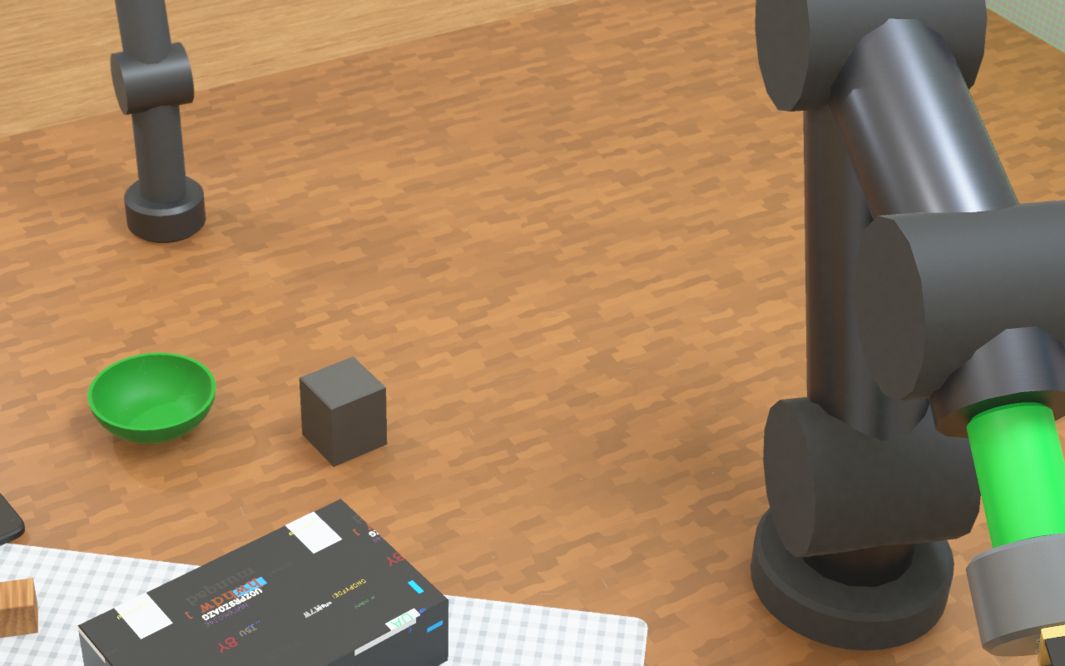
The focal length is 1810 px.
1. Judging from the image, how far is the block seen at (343, 410) from pixel (335, 640) in feet?
Approx. 0.8 feet
2. Please compare pixel (425, 389) and pixel (335, 640) and say which is nearer to the camera.
Pixel (335, 640)
3. Need depth of the block seen at (343, 410) from the camera. (Unit: feet)
Approx. 4.4 feet
